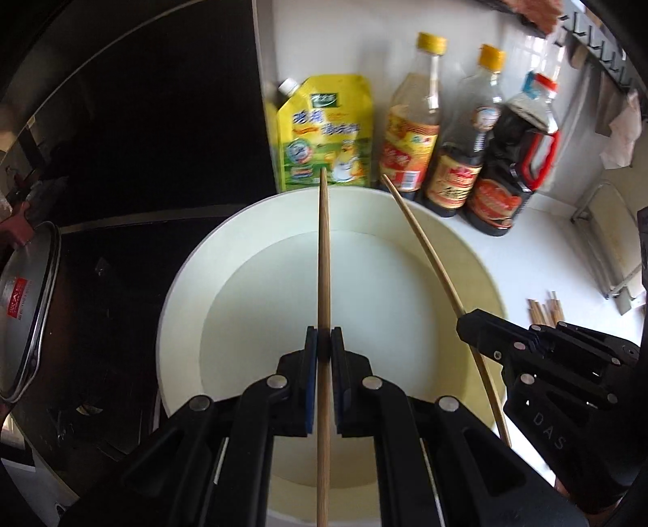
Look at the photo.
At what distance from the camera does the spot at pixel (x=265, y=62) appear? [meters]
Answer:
0.184 m.
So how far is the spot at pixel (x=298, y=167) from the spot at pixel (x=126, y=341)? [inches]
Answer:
12.7 in.
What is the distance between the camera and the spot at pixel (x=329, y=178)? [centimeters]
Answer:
33.0 cm.
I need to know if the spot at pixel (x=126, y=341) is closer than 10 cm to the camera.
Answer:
No.
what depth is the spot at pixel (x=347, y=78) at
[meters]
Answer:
0.244 m.
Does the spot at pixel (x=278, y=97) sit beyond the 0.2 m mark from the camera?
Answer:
Yes.
